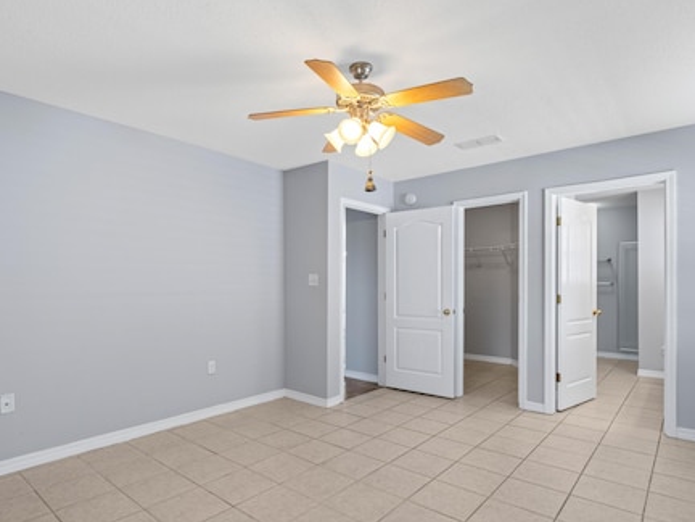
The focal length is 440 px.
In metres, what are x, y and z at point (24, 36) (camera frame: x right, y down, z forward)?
(-1.59, -1.10, 2.18)

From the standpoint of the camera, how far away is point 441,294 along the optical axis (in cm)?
459

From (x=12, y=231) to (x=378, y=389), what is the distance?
3675 mm

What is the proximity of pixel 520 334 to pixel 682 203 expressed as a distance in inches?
64.5

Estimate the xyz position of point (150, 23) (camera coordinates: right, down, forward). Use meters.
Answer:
(-0.92, -1.10, 2.08)

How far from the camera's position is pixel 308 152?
4027mm

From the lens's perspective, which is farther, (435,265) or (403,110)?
(435,265)

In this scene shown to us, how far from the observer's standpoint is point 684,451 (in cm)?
311

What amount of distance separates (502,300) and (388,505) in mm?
4895

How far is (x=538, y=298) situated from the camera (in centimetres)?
415

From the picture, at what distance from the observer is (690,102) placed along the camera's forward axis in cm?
302

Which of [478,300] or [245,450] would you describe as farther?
[478,300]

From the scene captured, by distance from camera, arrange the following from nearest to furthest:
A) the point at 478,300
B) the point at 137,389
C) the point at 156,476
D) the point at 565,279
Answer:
the point at 156,476 < the point at 137,389 < the point at 565,279 < the point at 478,300

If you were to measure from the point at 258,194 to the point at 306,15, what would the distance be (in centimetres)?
255

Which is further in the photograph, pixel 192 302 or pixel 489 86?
pixel 192 302

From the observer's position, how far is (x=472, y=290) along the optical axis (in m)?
7.02

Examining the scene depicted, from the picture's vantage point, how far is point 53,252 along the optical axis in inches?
117

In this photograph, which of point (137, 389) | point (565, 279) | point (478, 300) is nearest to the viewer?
point (137, 389)

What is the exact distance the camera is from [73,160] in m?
3.11

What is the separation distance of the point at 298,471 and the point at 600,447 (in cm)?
222

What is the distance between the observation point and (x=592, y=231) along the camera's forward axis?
451 centimetres

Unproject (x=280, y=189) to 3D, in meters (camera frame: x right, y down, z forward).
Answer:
(-0.71, -0.74, 4.66)

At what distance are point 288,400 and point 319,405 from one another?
1.26ft
